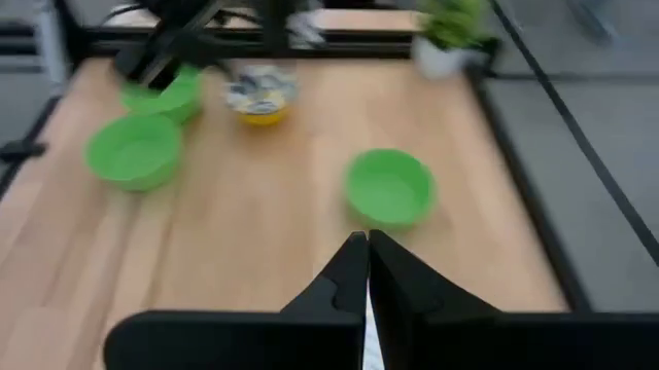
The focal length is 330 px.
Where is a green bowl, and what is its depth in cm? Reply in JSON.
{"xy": [389, 183], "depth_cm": 49.7}
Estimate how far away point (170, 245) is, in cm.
43.2
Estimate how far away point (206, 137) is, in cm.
54.3
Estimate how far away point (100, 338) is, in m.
0.37
